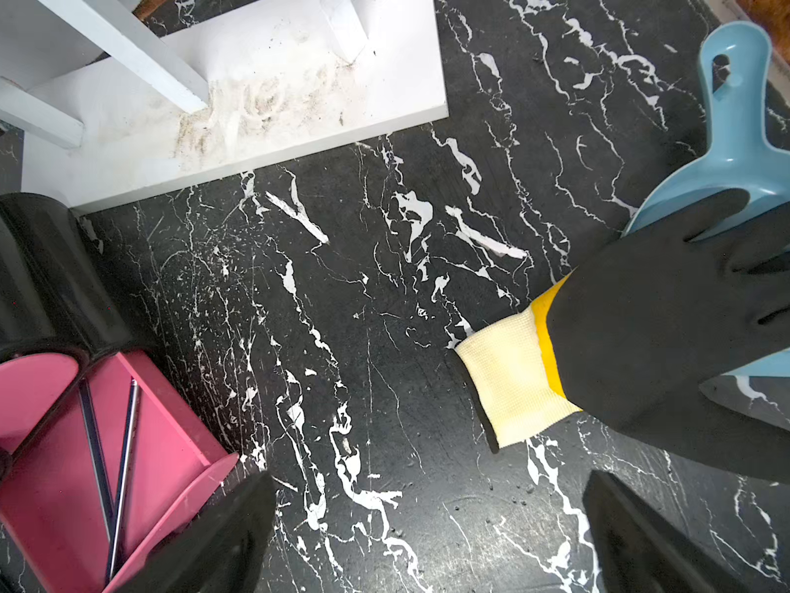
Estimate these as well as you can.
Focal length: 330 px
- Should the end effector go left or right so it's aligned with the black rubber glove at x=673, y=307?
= right
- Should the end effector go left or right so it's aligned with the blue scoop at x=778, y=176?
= right
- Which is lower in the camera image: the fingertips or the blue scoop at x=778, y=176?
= The fingertips
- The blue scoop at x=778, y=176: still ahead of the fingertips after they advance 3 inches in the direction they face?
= Yep
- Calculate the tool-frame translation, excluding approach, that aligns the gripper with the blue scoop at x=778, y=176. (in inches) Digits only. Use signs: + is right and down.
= [8.4, -2.4]
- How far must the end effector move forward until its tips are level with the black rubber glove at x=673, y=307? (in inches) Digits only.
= 4.7
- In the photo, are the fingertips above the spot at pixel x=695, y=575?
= Yep
